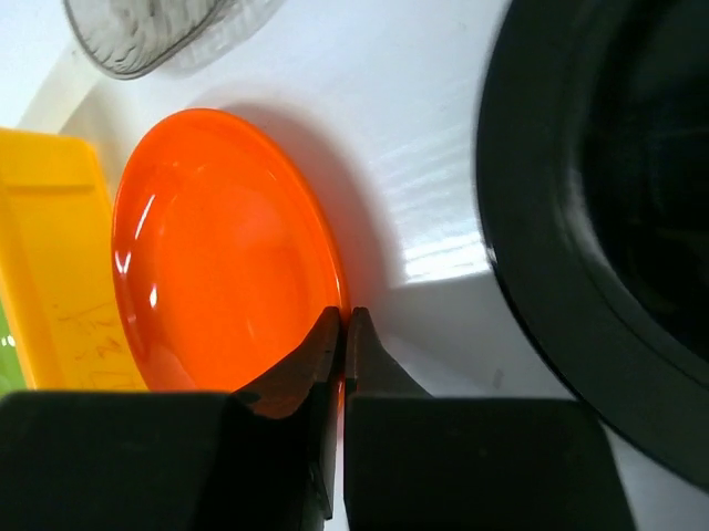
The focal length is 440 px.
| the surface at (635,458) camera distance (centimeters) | 11.2 |
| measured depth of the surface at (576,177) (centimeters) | 10.3 |
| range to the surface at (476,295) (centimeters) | 13.0 |
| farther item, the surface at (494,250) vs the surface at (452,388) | surface at (452,388) |
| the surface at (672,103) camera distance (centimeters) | 9.3 |
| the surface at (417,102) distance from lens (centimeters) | 13.1 |
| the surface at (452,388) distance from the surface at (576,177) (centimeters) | 7.4 |
